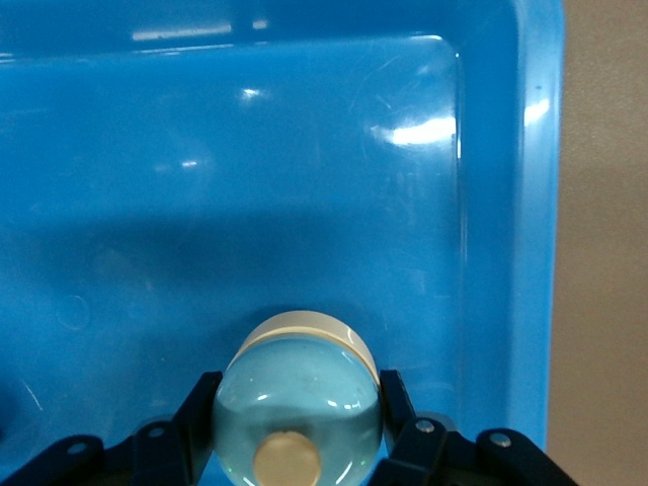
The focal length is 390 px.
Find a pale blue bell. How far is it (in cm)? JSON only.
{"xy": [298, 400], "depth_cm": 11.6}
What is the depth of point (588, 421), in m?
0.17
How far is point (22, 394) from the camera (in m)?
0.18
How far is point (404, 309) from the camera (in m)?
0.17
